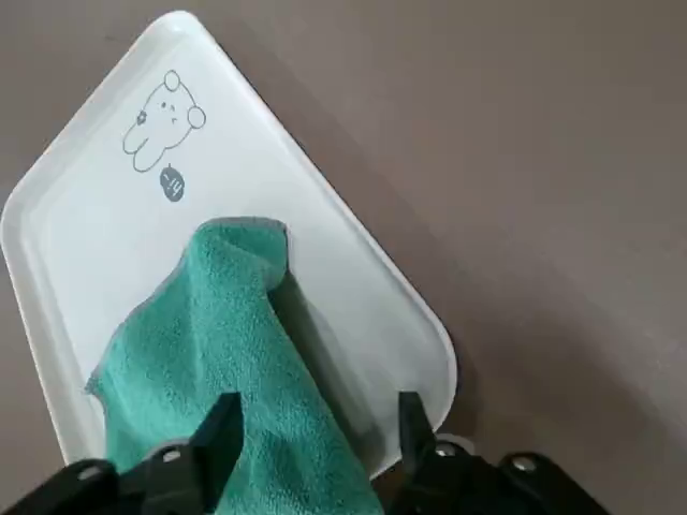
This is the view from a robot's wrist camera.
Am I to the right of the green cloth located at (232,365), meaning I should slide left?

Yes

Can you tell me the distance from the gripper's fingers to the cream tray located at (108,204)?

21.7 cm

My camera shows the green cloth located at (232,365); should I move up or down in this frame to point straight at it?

Up

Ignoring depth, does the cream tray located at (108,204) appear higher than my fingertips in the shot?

Yes

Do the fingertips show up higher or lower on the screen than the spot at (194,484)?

Higher

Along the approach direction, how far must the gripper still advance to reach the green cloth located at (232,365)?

0.6 cm

